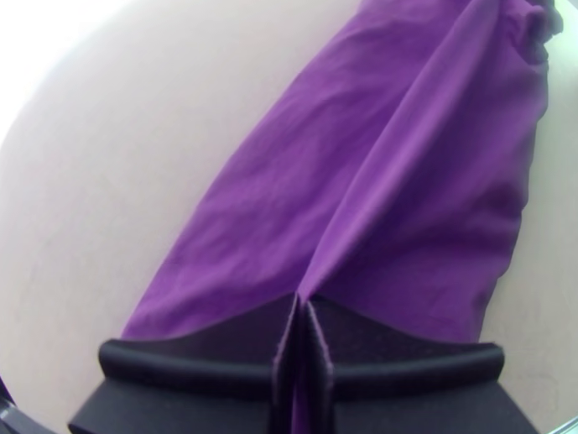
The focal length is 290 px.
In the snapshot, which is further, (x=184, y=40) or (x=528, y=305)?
(x=184, y=40)

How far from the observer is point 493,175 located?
132mm

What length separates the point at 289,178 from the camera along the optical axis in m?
0.146

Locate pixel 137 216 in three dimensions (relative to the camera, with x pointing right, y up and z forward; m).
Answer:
(-0.092, 0.001, 0.159)

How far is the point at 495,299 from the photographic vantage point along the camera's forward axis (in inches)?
5.76

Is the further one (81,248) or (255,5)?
(255,5)

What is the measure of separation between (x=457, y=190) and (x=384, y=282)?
6.2 centimetres

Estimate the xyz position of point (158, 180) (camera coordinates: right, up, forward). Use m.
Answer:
(-0.080, 0.022, 0.163)

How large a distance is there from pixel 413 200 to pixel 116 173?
7.03 inches

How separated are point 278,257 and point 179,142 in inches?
3.77

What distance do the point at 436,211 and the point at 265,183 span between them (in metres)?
0.088

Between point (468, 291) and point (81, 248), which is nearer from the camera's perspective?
point (468, 291)

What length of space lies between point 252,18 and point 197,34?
0.044 m

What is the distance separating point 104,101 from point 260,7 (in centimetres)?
14.2

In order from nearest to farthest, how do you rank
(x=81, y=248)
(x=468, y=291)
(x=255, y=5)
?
(x=468, y=291) → (x=81, y=248) → (x=255, y=5)

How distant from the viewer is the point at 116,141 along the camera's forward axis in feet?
0.555

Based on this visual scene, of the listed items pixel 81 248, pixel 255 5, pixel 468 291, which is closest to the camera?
pixel 468 291

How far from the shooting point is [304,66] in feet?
0.576

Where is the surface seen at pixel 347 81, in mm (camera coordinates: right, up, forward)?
(33, 79, 153)

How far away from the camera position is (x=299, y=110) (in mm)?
152

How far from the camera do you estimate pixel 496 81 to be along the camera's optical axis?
0.477 feet

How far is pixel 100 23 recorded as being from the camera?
19.7 cm

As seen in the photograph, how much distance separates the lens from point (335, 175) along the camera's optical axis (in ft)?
0.476
